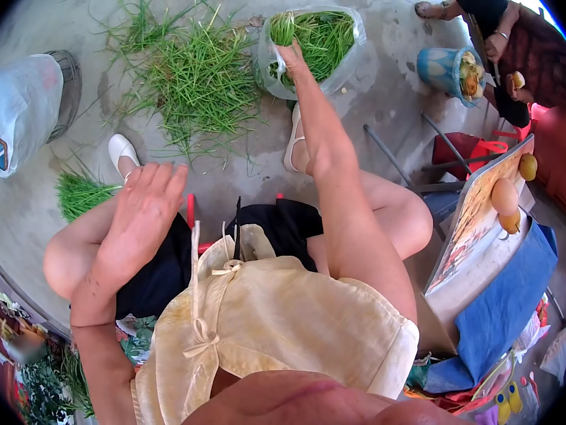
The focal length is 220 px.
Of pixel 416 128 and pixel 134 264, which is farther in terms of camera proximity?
pixel 416 128

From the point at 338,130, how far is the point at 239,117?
0.361 m

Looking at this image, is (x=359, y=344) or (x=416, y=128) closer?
(x=359, y=344)

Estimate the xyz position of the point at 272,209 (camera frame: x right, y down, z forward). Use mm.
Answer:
(-27, -9, 583)

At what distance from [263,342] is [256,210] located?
1.387ft

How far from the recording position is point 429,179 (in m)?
1.003

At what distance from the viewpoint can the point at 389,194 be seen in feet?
1.278

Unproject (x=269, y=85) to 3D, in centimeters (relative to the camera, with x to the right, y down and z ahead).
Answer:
(-3.0, -30.1, 45.6)

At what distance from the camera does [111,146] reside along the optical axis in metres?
0.486

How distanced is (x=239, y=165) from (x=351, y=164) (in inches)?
17.53

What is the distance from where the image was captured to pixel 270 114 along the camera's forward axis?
2.035 feet

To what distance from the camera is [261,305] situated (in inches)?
8.73

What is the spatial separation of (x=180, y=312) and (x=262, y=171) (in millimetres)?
560

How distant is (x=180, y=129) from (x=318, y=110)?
422 millimetres

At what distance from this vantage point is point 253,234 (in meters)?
0.468

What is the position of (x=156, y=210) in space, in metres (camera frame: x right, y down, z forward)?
(-0.140, -0.001, 0.213)

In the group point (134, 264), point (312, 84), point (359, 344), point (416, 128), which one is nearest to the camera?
point (359, 344)

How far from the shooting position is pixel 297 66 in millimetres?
387

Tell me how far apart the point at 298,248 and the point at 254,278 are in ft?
0.643

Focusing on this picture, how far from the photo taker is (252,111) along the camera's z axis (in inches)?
23.60

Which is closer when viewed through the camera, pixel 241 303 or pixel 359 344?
pixel 359 344

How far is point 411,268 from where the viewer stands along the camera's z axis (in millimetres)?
596

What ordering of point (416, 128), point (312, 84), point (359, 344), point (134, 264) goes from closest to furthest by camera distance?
point (359, 344) → point (134, 264) → point (312, 84) → point (416, 128)
